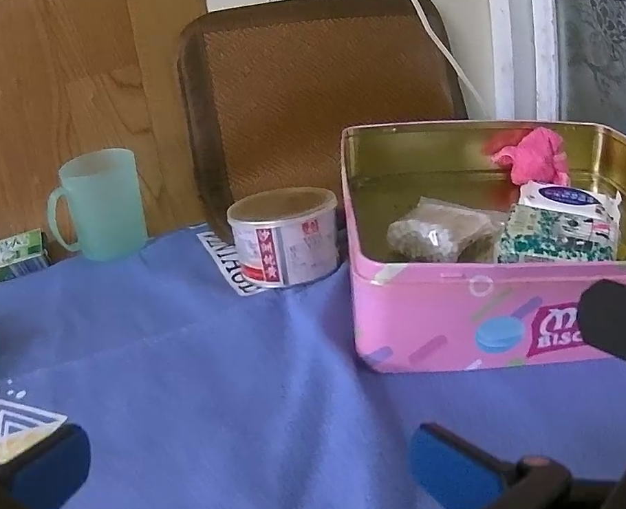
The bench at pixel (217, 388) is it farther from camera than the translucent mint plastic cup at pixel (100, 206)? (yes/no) no
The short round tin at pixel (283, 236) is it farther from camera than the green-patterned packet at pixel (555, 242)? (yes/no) yes
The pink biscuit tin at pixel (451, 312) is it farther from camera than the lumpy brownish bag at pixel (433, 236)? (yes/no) no
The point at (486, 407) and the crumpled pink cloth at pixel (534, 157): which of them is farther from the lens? the crumpled pink cloth at pixel (534, 157)
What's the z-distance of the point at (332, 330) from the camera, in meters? 0.312m
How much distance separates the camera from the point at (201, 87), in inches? 21.4in
